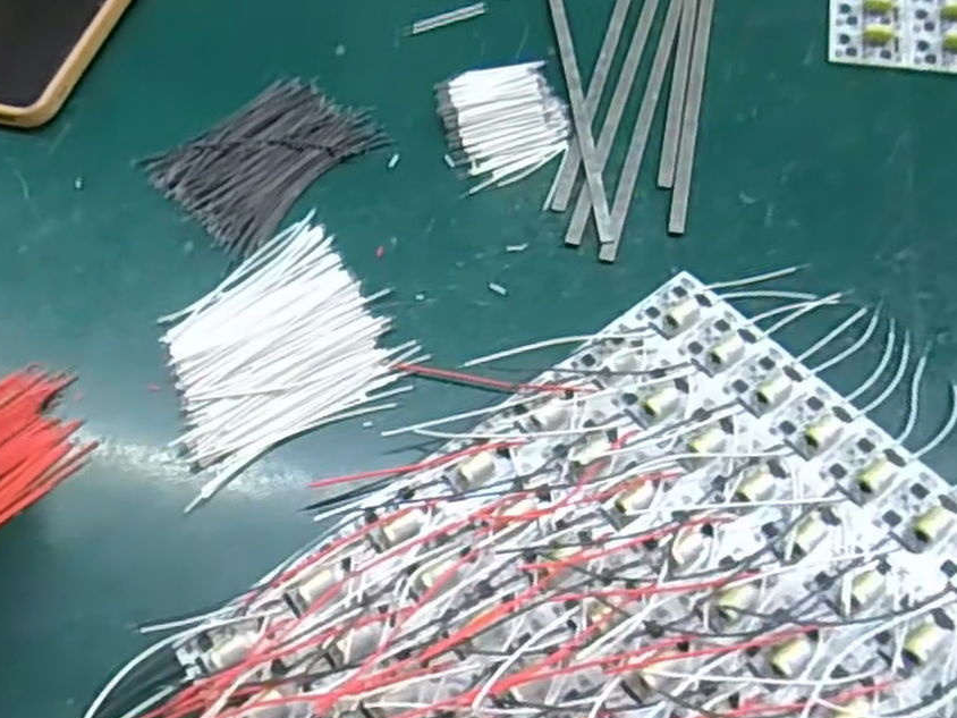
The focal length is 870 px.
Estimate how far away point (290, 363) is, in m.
0.354
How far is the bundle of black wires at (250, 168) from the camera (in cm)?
41.4
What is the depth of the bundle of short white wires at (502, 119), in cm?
41.1
